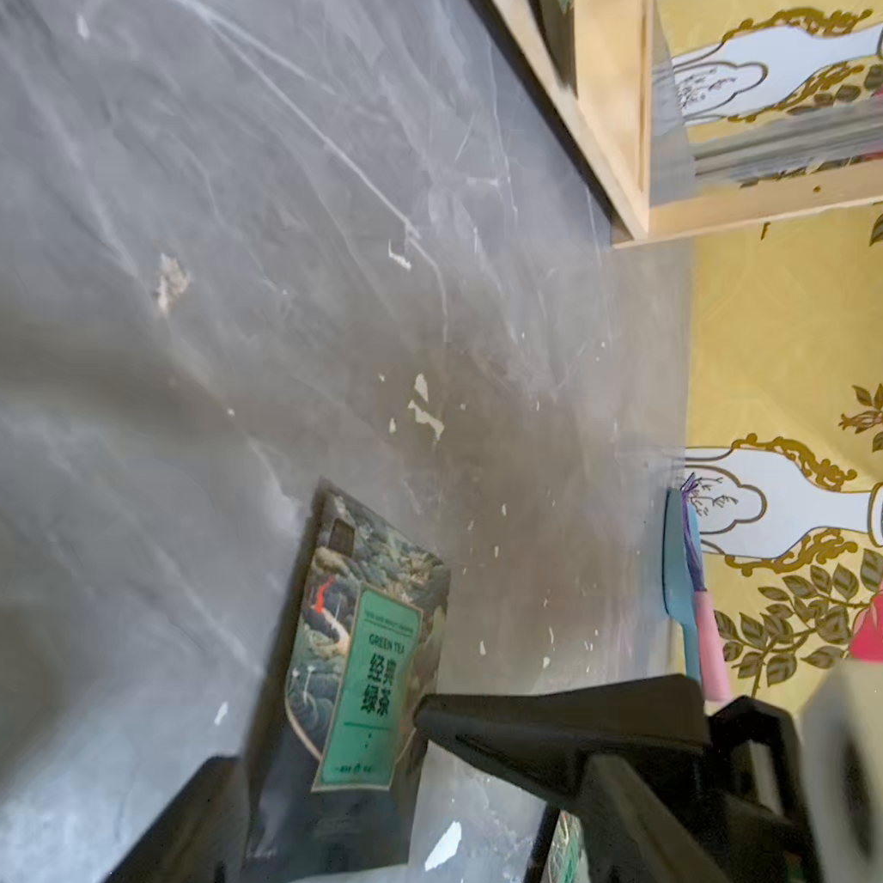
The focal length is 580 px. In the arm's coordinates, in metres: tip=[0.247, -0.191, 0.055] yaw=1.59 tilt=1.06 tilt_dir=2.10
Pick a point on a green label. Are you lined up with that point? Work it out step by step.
Green label: pixel (357, 764)
Going straight down, the gripper lands at: (198, 711)
Error right in the picture ≈ 0.053 m
Error up in the picture ≈ -0.033 m
Picture right, in the arm's axes = (cos(yaw), sin(yaw)) = (cos(1.59), sin(1.59)) = (-0.019, 1.000)
Picture up, in the arm's axes = (-sin(yaw), cos(yaw)) = (-1.000, -0.019)
Move = error right · picture right + error up · picture up = 0.053 · (-0.019, 1.000) + (-0.033) · (-1.000, -0.019) = (0.032, 0.054) m
Goal = tip + move = (0.247, -0.191) + (0.032, 0.054) = (0.279, -0.137) m
Distance to move = √(0.032² + 0.054²) = 0.063 m
Lined up (within 0.02 m)? 0.063 ≥ 0.02, so no
